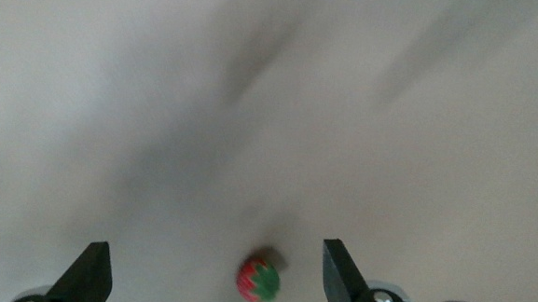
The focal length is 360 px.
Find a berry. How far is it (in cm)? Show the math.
Position in the image: (257, 281)
Edge pixels: (239, 266), (276, 294)
Span in the image = sqrt((276 - 239)^2 + (294 - 266)^2) = 46 px
True span ≈ 3.5 cm
Depth = focal length * true span / span in the image = 360 * 3.5 / 46 = 27.4 cm
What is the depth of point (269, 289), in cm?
28.0
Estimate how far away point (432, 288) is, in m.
0.28
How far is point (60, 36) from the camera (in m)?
0.22
